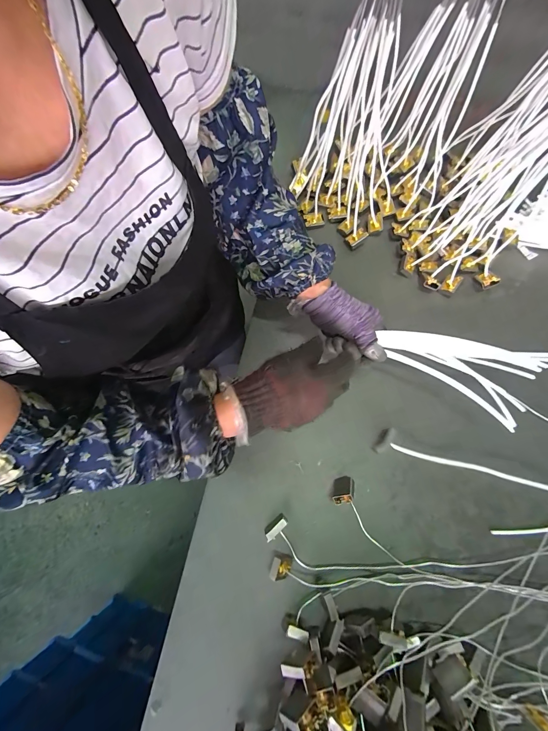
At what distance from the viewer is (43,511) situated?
1.00 meters

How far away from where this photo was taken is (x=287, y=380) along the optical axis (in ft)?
0.98

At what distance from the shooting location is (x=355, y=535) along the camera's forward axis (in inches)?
16.13

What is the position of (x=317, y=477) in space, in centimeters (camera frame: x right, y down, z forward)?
(6.5, 16.6, 44.3)

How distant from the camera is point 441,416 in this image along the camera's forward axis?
445mm

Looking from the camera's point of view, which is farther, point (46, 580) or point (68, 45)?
point (46, 580)

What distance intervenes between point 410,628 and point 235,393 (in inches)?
15.14

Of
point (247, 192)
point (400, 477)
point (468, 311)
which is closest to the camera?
point (247, 192)

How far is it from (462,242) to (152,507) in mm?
1188

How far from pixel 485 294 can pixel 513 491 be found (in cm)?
32.8

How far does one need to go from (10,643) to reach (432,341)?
1417 mm

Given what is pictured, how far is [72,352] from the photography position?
0.775ft

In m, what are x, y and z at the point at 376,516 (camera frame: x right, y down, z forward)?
(0.143, 0.212, 0.420)

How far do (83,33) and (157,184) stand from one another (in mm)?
74

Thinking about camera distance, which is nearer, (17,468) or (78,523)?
(17,468)

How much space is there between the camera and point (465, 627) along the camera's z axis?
38.6 centimetres

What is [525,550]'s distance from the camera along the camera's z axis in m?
0.40

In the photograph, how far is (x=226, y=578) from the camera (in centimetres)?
39.7

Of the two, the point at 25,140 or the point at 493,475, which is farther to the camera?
the point at 493,475

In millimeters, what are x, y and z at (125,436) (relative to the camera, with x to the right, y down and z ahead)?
(-139, 67, 281)

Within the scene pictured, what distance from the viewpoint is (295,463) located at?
0.45 meters

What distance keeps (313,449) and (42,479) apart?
1.086 ft

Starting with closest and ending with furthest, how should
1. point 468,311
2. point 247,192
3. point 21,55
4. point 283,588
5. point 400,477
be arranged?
point 21,55, point 247,192, point 283,588, point 400,477, point 468,311
